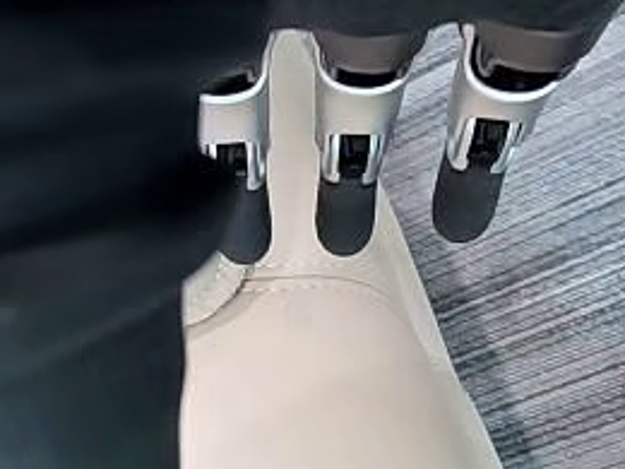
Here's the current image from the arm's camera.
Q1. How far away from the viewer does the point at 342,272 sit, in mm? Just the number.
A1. 322

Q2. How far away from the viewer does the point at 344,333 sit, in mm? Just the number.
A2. 295

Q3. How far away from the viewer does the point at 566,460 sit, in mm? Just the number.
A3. 561

